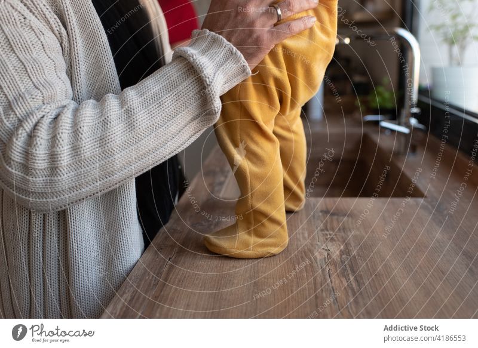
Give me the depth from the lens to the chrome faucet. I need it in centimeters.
158.9

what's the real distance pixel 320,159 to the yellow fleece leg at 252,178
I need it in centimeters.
74.6

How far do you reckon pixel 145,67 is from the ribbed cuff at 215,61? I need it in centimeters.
20.2

